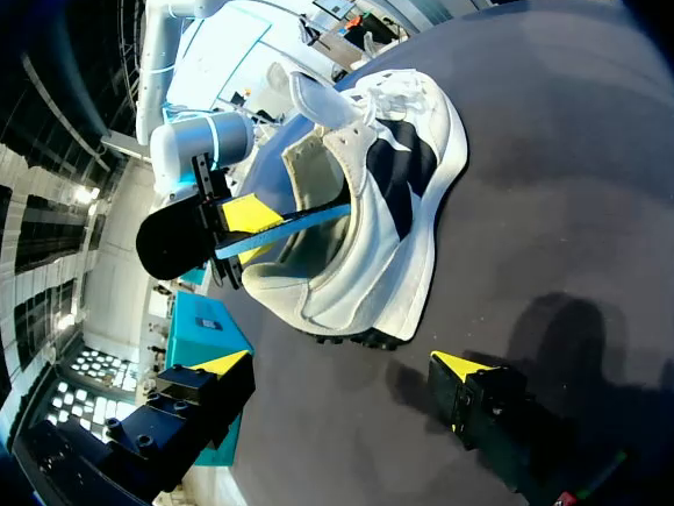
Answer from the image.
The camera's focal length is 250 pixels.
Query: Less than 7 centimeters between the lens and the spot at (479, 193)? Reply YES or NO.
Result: NO.
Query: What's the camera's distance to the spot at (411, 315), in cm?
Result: 16.7 centimeters.
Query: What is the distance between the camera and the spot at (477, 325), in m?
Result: 0.140 meters.
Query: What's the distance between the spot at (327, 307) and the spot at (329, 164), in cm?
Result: 11.2 centimeters.
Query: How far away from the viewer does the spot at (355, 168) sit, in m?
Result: 0.138 meters.
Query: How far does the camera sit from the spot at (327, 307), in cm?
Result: 14.4 centimeters.
